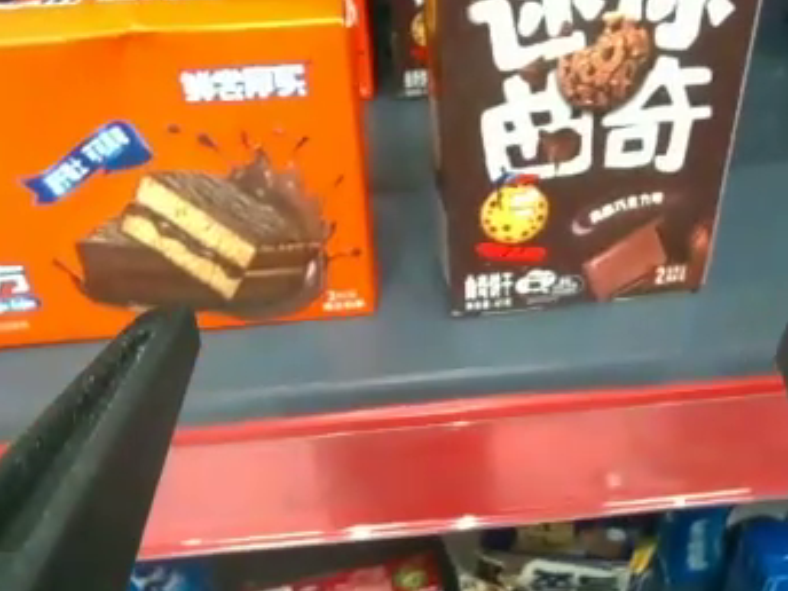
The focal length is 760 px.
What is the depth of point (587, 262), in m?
0.256
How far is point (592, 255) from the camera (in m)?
0.254
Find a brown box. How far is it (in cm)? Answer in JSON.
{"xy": [589, 46], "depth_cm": 20.9}
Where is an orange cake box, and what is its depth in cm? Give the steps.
Pixel: (40, 168)
Endpoints: (20, 4), (48, 339)
Size in the image = sqrt((48 - 20)**2 + (339 - 4)**2) = 336 px
Actual size ~ 10.7 cm
Depth = focal length * actual size / size in the image = 760 * 10.7 / 336 = 24.2 cm
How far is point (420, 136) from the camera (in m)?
0.385
